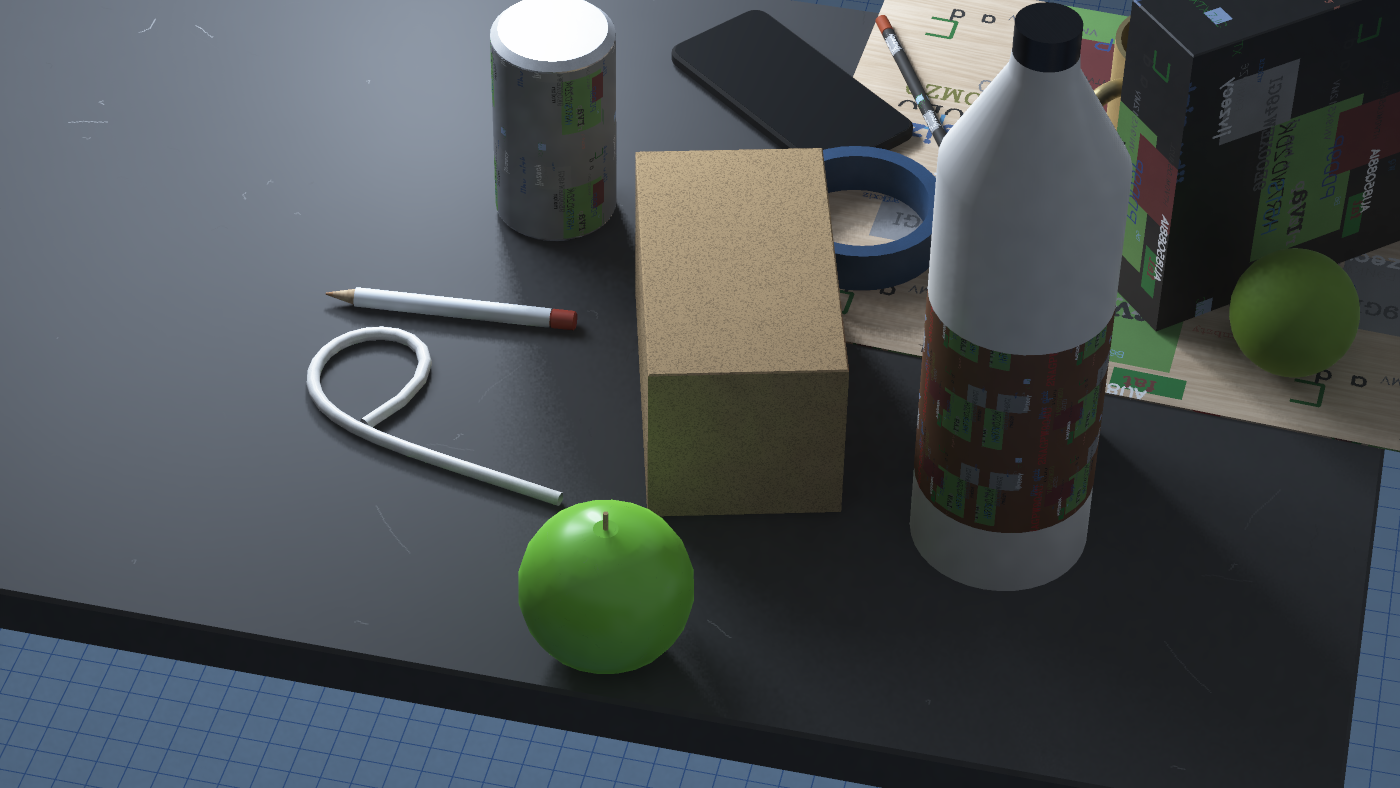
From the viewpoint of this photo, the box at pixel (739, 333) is 5.6 feet away.
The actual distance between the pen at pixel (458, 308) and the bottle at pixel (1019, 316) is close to 1.2 feet.
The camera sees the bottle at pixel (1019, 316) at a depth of 5.2 feet.
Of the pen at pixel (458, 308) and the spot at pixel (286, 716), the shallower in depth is the pen at pixel (458, 308).
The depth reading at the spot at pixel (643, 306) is 5.6 feet.
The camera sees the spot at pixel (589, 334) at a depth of 6.0 feet.
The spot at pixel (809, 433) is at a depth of 5.6 feet.
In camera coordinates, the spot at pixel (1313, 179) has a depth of 6.0 feet.
